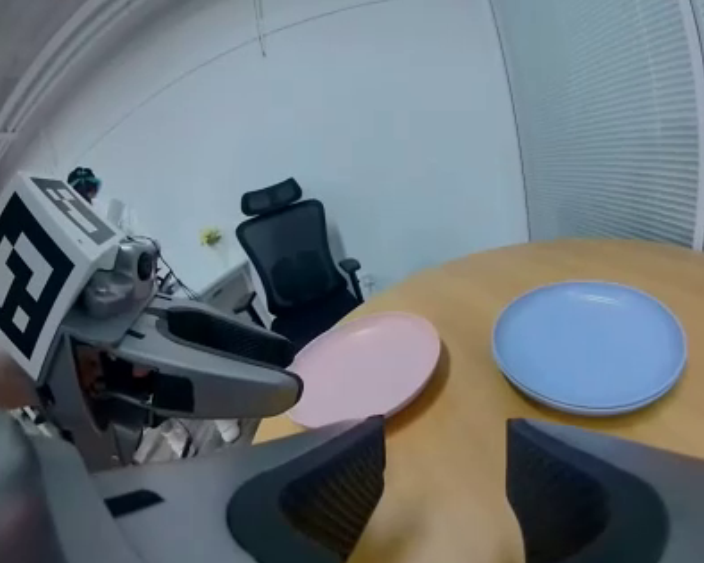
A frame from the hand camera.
Has the spot at column 236, row 193 got more than 90 centimetres of space between it and the camera? Format: JSON
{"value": true}
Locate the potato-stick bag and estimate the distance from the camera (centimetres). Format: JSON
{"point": null, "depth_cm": null}
Give me the depth of the blue plate located at column 590, row 345. Measure in centimetres. No need to be exact. Format: JSON
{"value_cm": 27}
